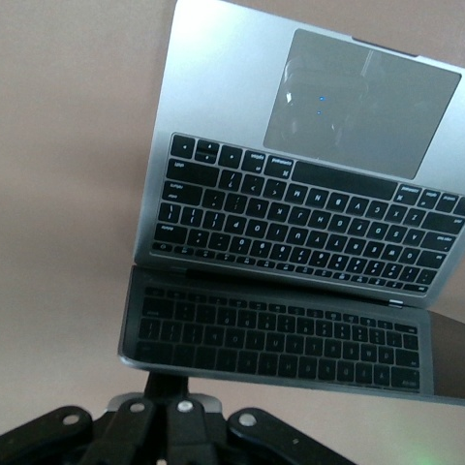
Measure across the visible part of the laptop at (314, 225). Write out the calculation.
Actual size ≈ 25.0 cm
Endpoints: (288, 385), (347, 36)
Size in the image = √((347 − 288)² + (385 − 36)²) = 354 px
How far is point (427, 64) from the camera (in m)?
0.278
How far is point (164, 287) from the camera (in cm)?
30.3
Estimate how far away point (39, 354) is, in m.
0.371
